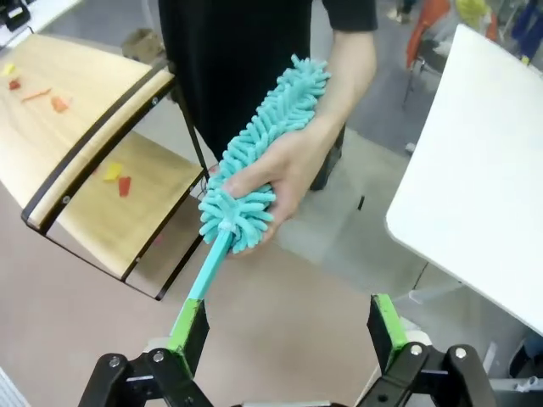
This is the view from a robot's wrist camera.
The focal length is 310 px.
In this image, the depth of the fluffy teal duster seen at 279,114 is roughly 35 cm.
From where the picture was taken, point 321,392 is about 45 cm away.
Depth-wise, of point 147,381 and point 439,58, the nearer is point 147,381.
From the fluffy teal duster seen at 279,114 to point 386,65 it is 218 cm.
The distance from the camera to point 405,164 is 170 cm.
The estimated depth of point 359,131 from the camera is 179 cm.
